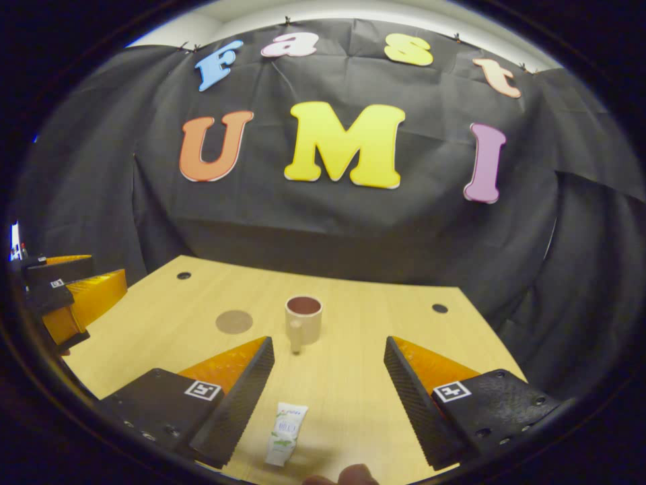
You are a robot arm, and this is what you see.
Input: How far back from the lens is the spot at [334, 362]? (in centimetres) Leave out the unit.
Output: 34.7
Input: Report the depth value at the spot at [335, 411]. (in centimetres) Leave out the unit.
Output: 23.9
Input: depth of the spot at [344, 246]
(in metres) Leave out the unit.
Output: 0.682
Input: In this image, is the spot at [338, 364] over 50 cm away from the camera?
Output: No.
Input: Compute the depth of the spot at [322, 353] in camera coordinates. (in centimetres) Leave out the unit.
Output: 37.1
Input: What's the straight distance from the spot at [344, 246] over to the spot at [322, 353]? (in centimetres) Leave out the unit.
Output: 38.9
